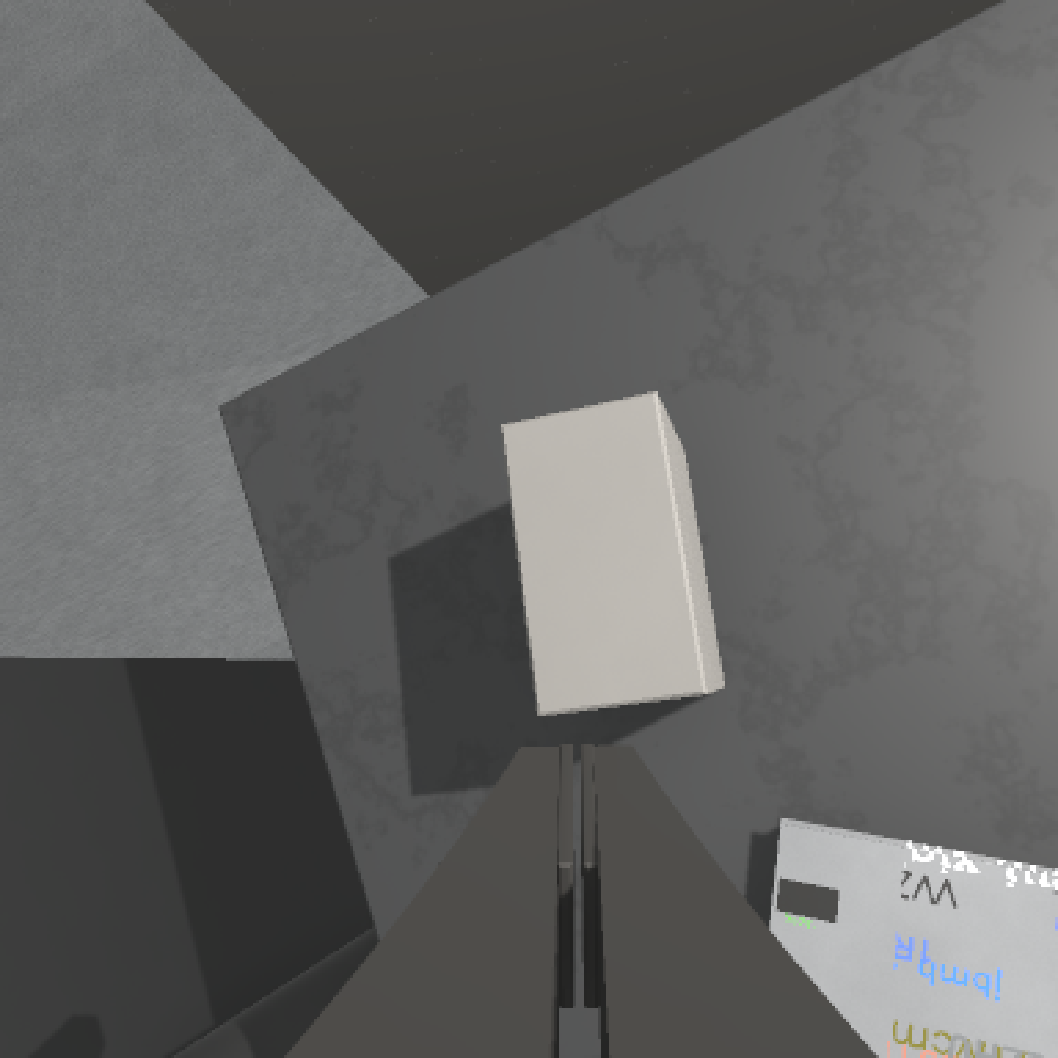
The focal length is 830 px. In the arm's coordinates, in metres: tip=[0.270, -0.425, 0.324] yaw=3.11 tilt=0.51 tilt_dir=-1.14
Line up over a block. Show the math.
Block: pixel (610, 557)
Spot straight below the gripper: (716, 708)
Error right in the image: about -0.026 m
Error up in the image: about 0.050 m
Image right, in the arm's axes = (cos(yaw), sin(yaw)) = (cos(3.11), sin(3.11)) = (-1.000, 0.032)
Image up, in the arm's axes = (-sin(yaw), cos(yaw)) = (-0.032, -1.000)
Move = error right * image right + error up * image up = -0.026 * (-1.000, 0.032) + 0.050 * (-0.032, -1.000) = (0.024, -0.051) m
Goal = tip + move = (0.270, -0.425) + (0.024, -0.051) = (0.294, -0.476) m
Length of the move = sqrt(0.024^2 + (-0.051)^2) = 0.056 m
Lined up before the move (within 0.02 m)? 0.056 >= 0.02, so no
